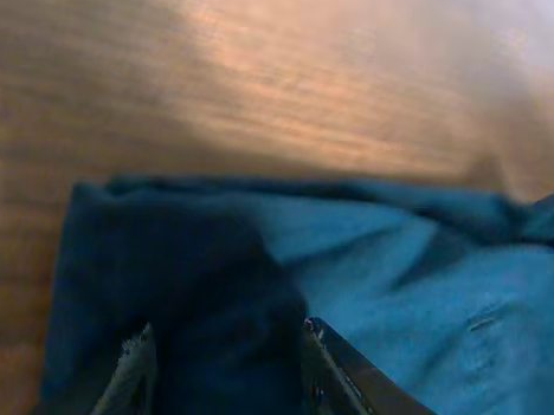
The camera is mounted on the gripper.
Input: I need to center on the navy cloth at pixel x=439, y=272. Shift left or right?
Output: right
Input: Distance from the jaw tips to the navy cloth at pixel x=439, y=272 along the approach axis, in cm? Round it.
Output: 7
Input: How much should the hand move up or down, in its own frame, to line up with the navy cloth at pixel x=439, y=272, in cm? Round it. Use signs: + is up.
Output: -3
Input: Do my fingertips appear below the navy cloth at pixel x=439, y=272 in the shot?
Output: yes
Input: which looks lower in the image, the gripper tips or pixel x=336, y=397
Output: pixel x=336, y=397
